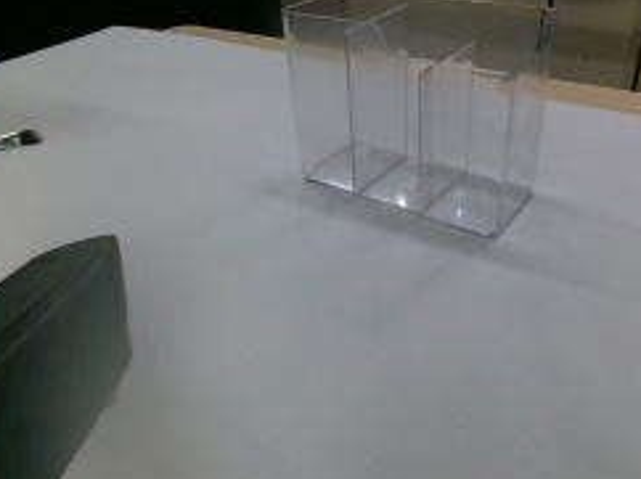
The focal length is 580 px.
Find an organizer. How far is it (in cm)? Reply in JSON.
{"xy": [419, 67], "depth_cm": 26.4}
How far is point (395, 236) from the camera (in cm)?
29.6
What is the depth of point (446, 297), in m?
0.256
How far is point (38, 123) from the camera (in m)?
0.446
